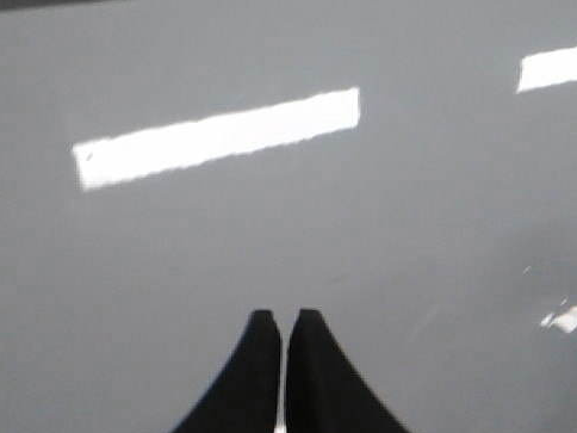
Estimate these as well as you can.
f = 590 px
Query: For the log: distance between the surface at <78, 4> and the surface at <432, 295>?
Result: 0.294 m.
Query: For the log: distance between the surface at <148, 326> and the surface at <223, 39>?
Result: 0.200 m.
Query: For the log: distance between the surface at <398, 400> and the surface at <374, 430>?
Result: 0.277 m.
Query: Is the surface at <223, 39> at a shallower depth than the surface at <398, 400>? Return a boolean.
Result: False
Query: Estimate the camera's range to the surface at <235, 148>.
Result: 0.371 m.
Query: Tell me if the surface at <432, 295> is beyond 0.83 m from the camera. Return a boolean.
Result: False
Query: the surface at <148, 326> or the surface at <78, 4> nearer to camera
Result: The surface at <148, 326>.
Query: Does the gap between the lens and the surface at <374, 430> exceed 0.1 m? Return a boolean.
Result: False
